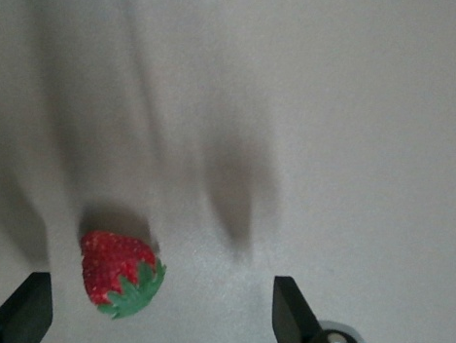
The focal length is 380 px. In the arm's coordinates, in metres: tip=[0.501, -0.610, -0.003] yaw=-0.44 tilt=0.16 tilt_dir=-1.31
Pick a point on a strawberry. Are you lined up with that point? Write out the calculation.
Strawberry: pixel (122, 271)
Where the gripper would land: (162, 290)
Offset right in the picture ≈ -0.015 m
Offset up in the picture ≈ 0.024 m
Picture right, in the arm's axes = (cos(yaw), sin(yaw)) = (cos(-0.44), sin(-0.44)) = (0.905, -0.426)
Picture up, in the arm's axes = (-sin(yaw), cos(yaw)) = (0.426, 0.905)
Move = offset right · picture right + offset up · picture up = -0.015 · (0.905, -0.426) + 0.024 · (0.426, 0.905) = (-0.003, 0.028) m
New position = tip + move = (0.501, -0.610) + (-0.003, 0.028) = (0.498, -0.582) m
Distance to move = √((-0.003)² + 0.028²) = 0.028 m
Lined up (within 0.02 m)? 0.028 ≥ 0.02, so no
